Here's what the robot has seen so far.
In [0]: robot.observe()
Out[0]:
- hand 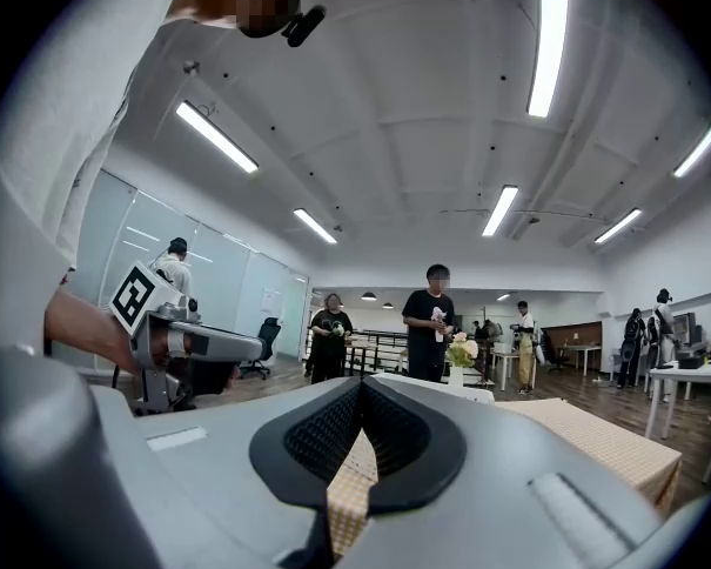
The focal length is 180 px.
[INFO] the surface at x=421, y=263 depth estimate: 414 centimeters.
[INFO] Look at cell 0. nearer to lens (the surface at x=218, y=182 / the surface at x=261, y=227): The surface at x=218, y=182.
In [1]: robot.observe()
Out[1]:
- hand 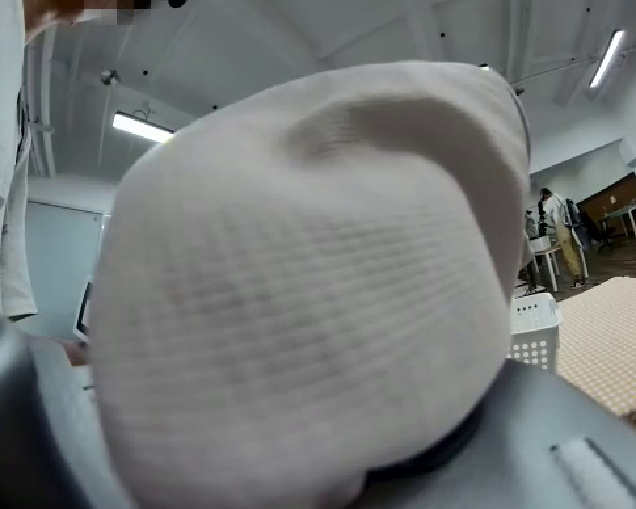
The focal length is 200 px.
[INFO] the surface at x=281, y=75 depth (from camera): 196 centimeters.
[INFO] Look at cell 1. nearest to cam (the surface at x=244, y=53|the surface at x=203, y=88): The surface at x=244, y=53.
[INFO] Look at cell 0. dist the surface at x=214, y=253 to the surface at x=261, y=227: 118 centimeters.
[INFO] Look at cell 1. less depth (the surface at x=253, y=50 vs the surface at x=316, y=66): The surface at x=253, y=50.
